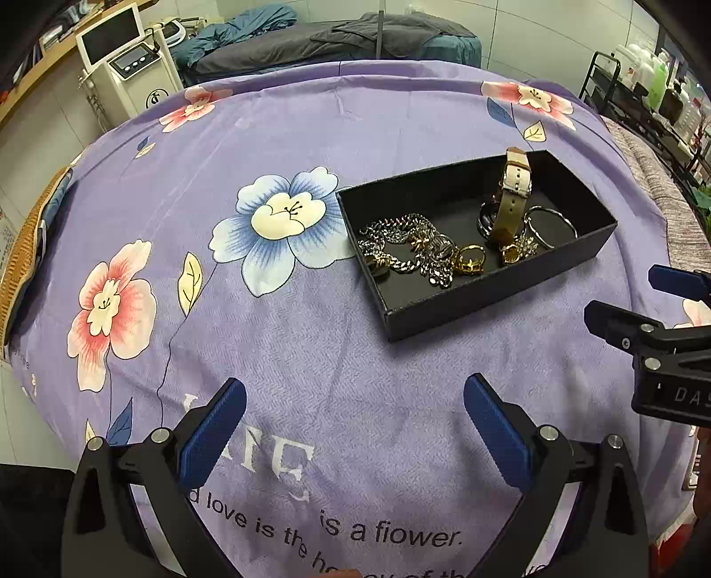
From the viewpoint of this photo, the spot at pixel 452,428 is 13.0 centimetres away.
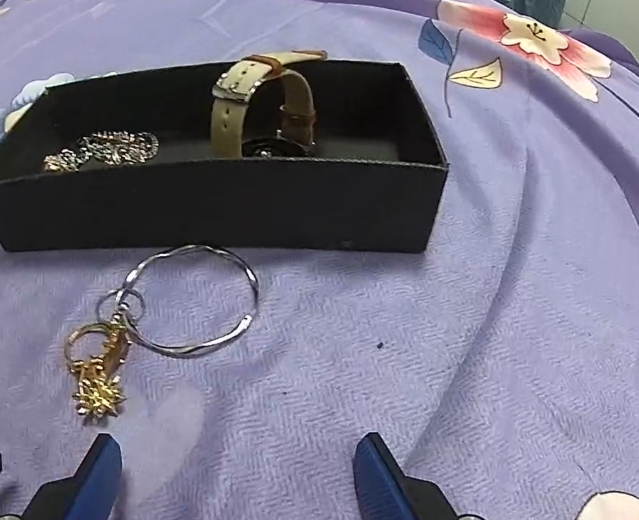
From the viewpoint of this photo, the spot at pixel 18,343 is 13.8 centimetres away.
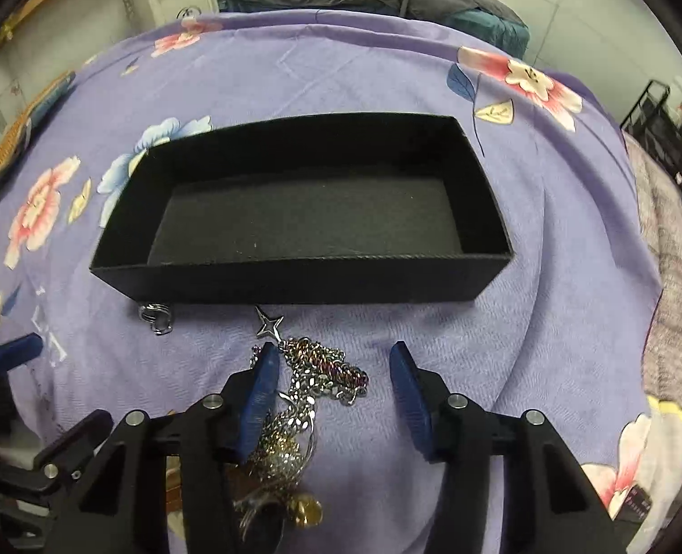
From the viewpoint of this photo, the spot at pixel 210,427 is 6.3 centimetres away.
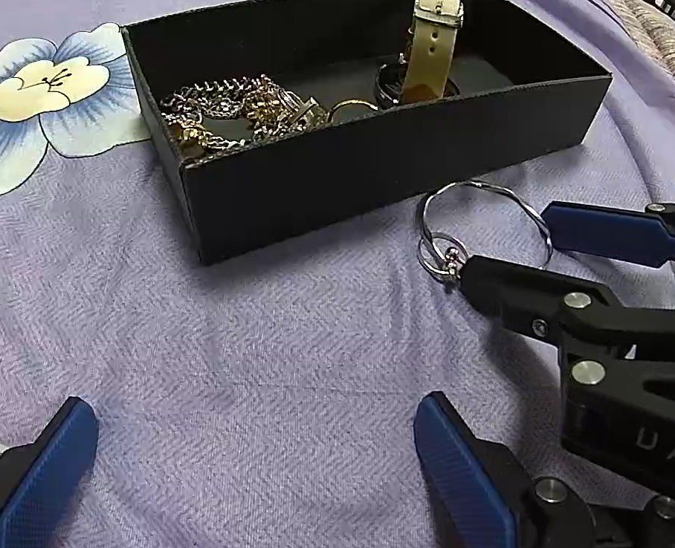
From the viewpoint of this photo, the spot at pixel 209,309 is 12.6 centimetres away.
